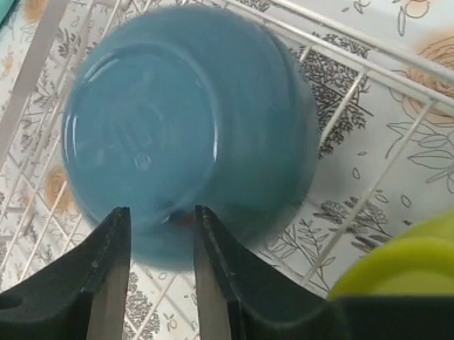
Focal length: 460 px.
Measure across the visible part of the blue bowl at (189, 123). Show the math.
True size ≈ 10.5 cm
Opposite edges: (68, 183), (307, 80)
Size in the image = √((307 − 68)² + (183 − 80)²) = 260 px
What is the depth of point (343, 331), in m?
0.033
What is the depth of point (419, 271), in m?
0.099
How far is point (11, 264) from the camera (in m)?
0.424
